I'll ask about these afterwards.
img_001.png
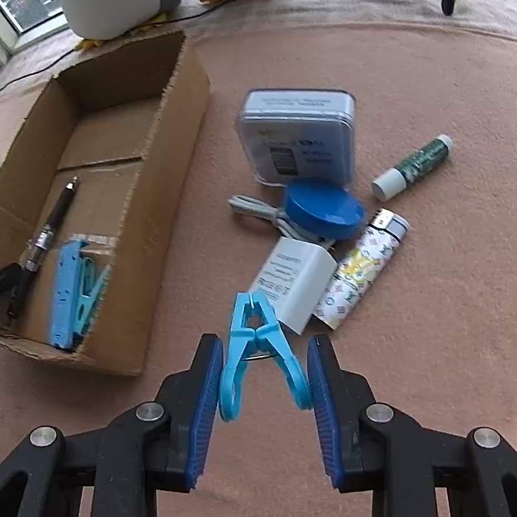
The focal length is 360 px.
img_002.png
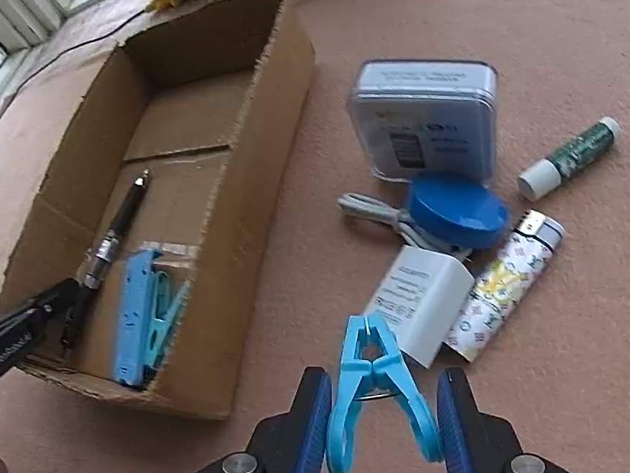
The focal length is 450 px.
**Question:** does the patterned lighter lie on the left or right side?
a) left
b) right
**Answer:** b) right

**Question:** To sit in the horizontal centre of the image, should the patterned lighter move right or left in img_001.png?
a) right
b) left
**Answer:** b) left

